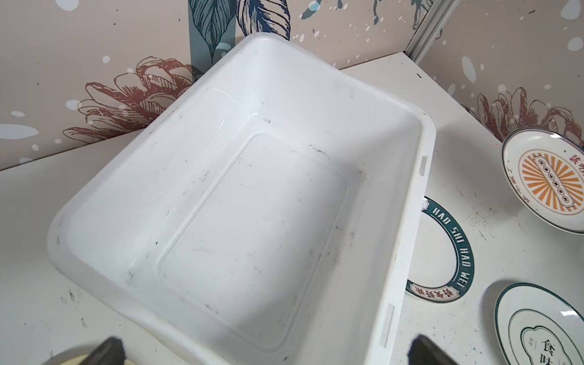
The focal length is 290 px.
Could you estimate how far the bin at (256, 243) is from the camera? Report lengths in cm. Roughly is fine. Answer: 43 cm
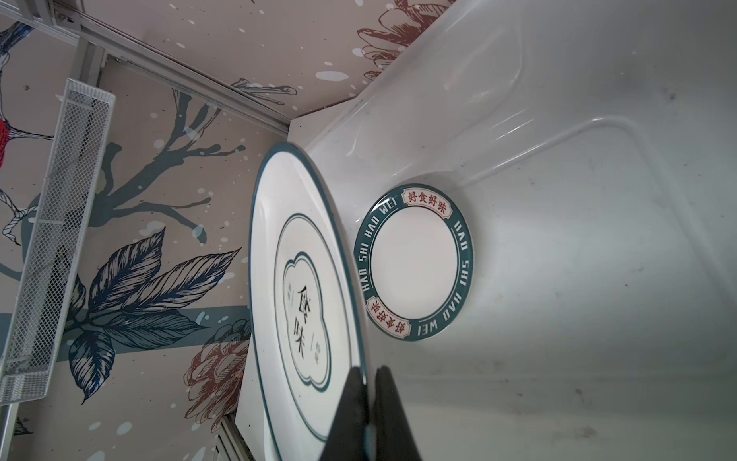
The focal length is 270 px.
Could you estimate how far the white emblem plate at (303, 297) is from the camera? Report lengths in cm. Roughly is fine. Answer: 16 cm
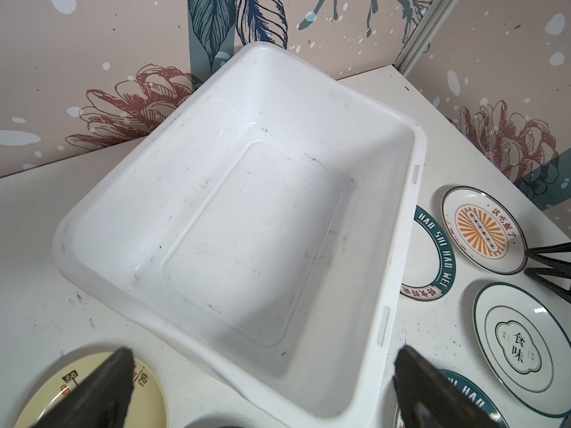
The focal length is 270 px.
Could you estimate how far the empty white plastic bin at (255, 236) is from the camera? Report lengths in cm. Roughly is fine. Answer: 43 cm
